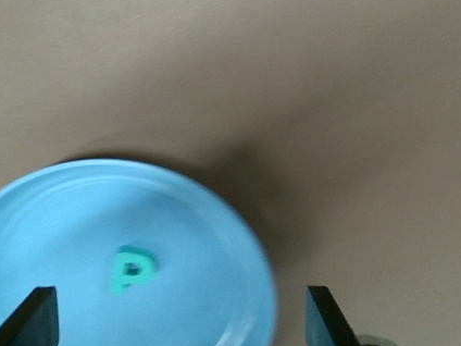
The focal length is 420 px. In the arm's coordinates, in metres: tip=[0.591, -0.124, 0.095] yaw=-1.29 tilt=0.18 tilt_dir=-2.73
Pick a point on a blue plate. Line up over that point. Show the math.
Blue plate: at (217, 230)
Where the gripper would land: (188, 203)
Error right in the picture ≈ 0.018 m
Error up in the picture ≈ -0.019 m
Picture right, in the arm's axes = (cos(yaw), sin(yaw)) = (cos(-1.29), sin(-1.29)) = (0.277, -0.961)
Picture up, in the arm's axes = (-sin(yaw), cos(yaw)) = (0.961, 0.277)
Move = error right * picture right + error up * picture up = 0.018 * (0.277, -0.961) + (-0.019) * (0.961, 0.277) = (-0.013, -0.023) m
New position = tip + move = (0.591, -0.124) + (-0.013, -0.023) = (0.578, -0.147) m
Distance to move = sqrt((-0.013)^2 + (-0.023)^2) = 0.026 m
Lined up already (within 0.02 m)? 0.026 >= 0.02, so no
